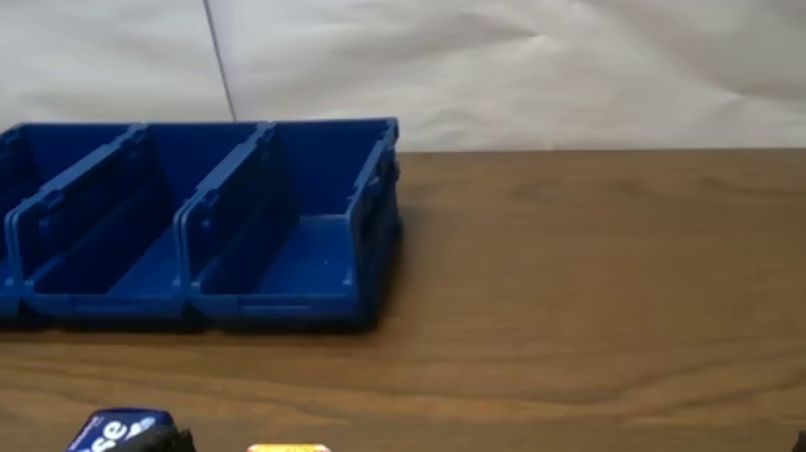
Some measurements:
Would the blue tray at (222, 221) sit on the right once the photo is rotated through 180 degrees?
Answer:
yes
Relative to the blue tray at (222, 221), is steering to the right a move away from or toward it?
Answer:
away from
